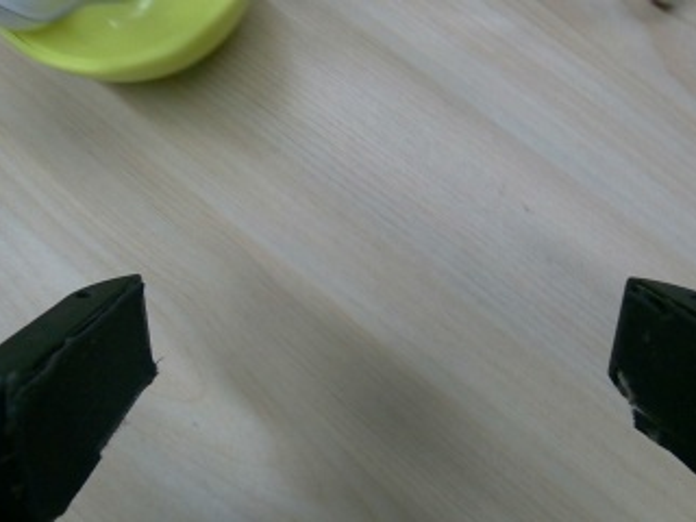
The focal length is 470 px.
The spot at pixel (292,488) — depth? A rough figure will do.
0.14 meters
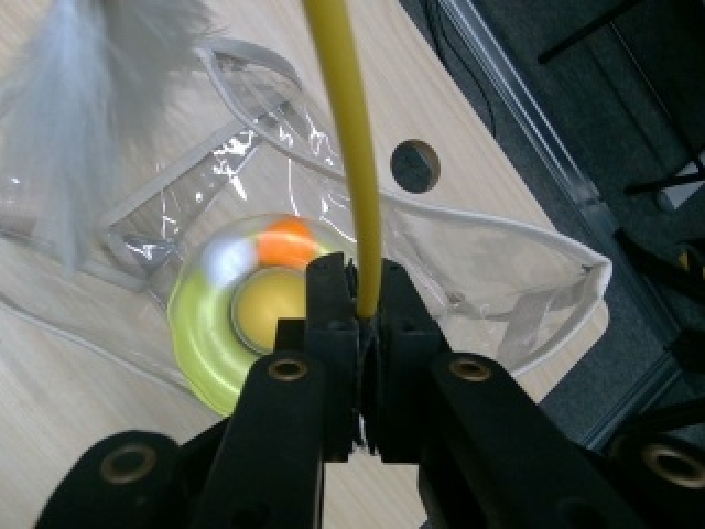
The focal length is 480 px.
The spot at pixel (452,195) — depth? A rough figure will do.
0.45 meters
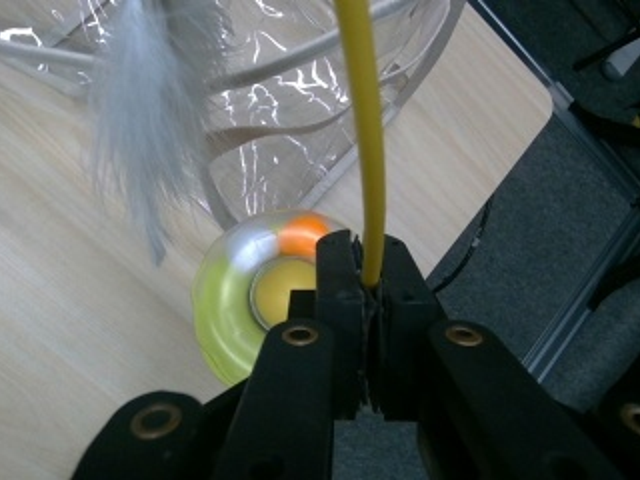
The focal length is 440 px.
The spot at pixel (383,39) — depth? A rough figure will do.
0.39 meters
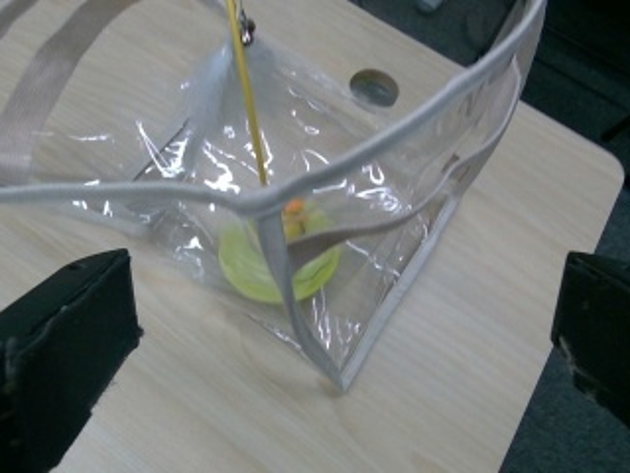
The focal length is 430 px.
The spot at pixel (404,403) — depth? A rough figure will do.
0.32 meters
